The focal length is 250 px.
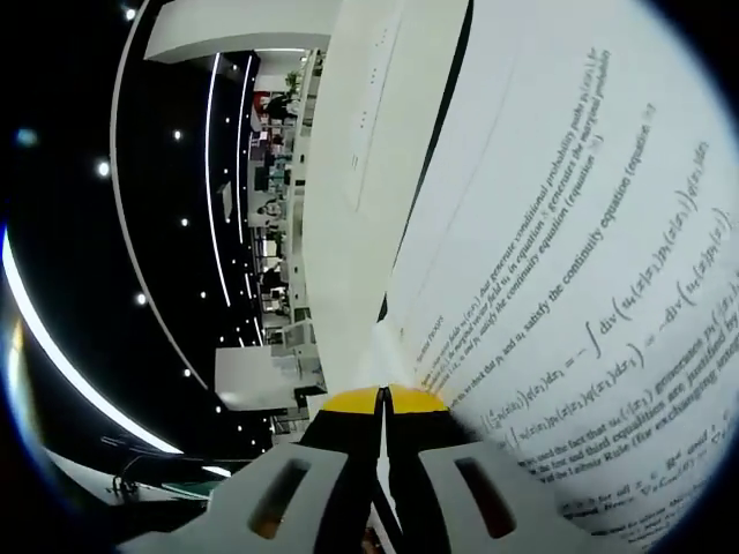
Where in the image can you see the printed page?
[577,231]

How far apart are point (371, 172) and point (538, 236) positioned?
168 mm

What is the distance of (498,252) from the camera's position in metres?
0.070

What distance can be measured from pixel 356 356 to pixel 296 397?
446.1cm

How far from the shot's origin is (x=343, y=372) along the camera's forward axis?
35.2 cm

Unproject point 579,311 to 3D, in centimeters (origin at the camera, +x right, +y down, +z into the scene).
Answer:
(4.6, 0.7, 4.2)

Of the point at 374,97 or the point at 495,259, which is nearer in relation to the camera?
the point at 495,259

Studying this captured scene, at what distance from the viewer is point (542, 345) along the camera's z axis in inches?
2.05

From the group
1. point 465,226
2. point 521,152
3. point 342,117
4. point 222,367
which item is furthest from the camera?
point 222,367

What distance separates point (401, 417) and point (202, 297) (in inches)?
197.56

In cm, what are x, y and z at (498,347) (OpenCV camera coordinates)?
(3.8, 2.1, 6.8)

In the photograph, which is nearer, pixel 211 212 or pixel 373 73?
pixel 373 73

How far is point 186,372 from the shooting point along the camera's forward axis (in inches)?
108.20

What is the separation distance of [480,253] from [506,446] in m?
0.068

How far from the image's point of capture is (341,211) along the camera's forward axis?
0.302 m

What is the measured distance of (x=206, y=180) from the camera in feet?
11.720

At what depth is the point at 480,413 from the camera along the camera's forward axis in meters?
0.073

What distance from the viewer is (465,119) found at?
75mm
